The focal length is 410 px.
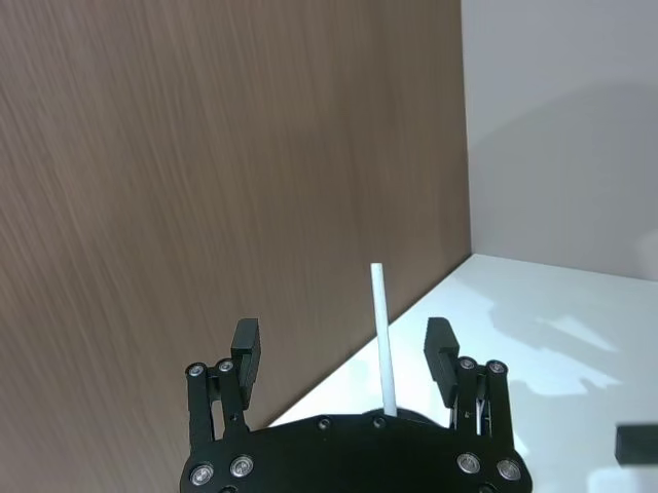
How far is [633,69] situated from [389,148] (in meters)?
0.311

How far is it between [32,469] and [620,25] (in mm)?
722

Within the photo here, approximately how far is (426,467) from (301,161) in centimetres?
34.1

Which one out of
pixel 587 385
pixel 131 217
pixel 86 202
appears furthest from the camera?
pixel 587 385

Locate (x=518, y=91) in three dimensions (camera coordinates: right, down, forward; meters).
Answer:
(0.276, -0.227, 0.580)

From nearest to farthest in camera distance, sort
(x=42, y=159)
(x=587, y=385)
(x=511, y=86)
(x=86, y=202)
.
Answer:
(x=42, y=159)
(x=86, y=202)
(x=587, y=385)
(x=511, y=86)

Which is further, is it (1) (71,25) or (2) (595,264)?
(2) (595,264)

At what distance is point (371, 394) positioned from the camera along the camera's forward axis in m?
0.428

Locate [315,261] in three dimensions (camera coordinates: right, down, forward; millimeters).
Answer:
(-14, 14, 444)

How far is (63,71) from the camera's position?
0.820 feet

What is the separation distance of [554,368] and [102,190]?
469 millimetres

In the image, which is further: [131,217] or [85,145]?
[131,217]

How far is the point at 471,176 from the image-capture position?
681 millimetres

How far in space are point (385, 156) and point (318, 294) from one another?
0.631 feet

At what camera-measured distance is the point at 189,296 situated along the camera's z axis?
33.9 cm

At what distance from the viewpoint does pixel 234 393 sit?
13.7 cm

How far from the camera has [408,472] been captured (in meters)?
0.101

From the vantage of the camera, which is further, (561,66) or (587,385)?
(561,66)

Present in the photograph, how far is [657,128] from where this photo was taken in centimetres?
49.7

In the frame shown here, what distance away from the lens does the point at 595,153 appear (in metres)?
0.549

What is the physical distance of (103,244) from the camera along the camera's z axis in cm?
28.2

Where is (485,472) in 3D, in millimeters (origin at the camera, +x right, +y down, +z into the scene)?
(40, 57, 102)

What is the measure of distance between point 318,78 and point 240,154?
0.406 feet
